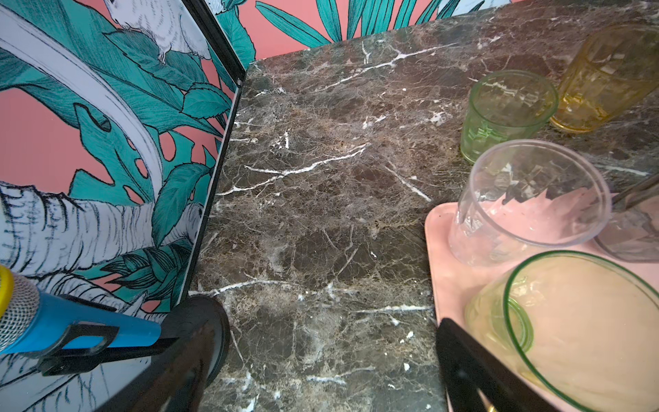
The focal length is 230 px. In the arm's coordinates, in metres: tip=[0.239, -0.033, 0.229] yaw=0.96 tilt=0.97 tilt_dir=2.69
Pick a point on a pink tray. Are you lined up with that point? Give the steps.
Pink tray: pixel (458, 281)
Going straight down, the gripper lands at: (361, 330)
Offset right in the picture ≈ 0.122 m
Offset up in the picture ≈ 0.049 m
Picture right, in the arm's axes = (cos(yaw), sin(yaw)) = (cos(0.96), sin(0.96)) = (0.574, 0.819)
Picture up, in the arm's axes = (-sin(yaw), cos(yaw)) = (-0.819, 0.574)
Move = offset right × picture right + offset up × picture up = 0.122 × (0.574, 0.819) + 0.049 × (-0.819, 0.574) = (0.030, 0.128) m
New position = tip + move = (0.239, -0.033) + (0.030, 0.128) = (0.269, 0.095) m
Distance to move = √(0.030² + 0.128²) = 0.131 m
Lined up (within 0.02 m)? 0.131 ≥ 0.02, so no
